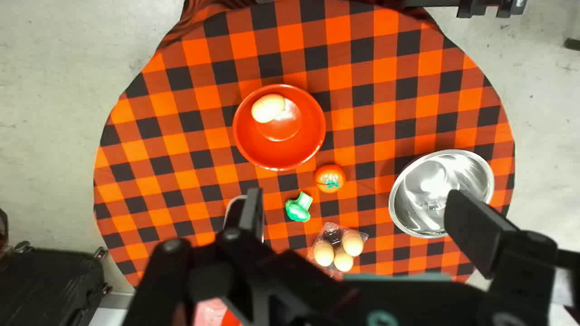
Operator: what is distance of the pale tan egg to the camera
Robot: 58.0 cm or so.
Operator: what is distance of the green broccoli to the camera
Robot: 69.0 cm or so.
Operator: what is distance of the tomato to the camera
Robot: 65.5 cm or so.
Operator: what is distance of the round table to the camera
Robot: 64.7 cm or so.
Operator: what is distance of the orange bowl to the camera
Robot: 65.1 cm or so.
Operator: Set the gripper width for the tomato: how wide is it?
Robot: Best guess: 6.0 cm.
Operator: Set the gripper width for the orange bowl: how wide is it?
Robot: Maybe 16.5 cm.
